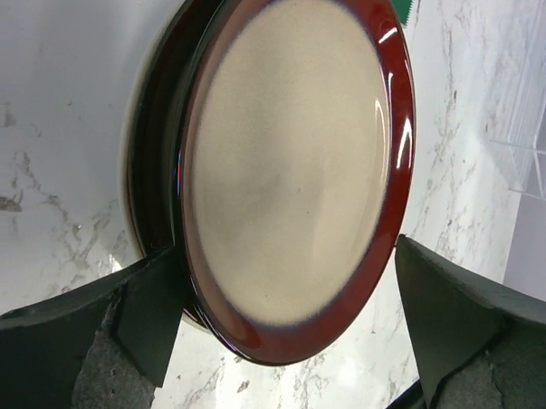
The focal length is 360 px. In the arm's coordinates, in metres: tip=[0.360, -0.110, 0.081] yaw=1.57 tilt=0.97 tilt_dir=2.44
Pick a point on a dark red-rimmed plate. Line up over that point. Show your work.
Dark red-rimmed plate: pixel (266, 345)
Where the gripper would land: (242, 230)
Error right in the picture ≈ 0.001 m
Error up in the picture ≈ -0.057 m
Picture right, in the arm's axes = (cos(yaw), sin(yaw)) = (cos(1.57), sin(1.57)) = (0.001, 1.000)
Picture up, in the arm's axes = (-sin(yaw), cos(yaw)) = (-1.000, 0.001)
Move = error right * picture right + error up * picture up = 0.001 * (0.001, 1.000) + (-0.057) * (-1.000, 0.001) = (0.057, 0.001) m
New position = tip + move = (0.360, -0.110) + (0.057, 0.001) = (0.417, -0.109) m
Distance to move = sqrt(0.057^2 + 0.001^2) = 0.057 m
Lined up before the move (within 0.02 m)? 0.057 >= 0.02, so no
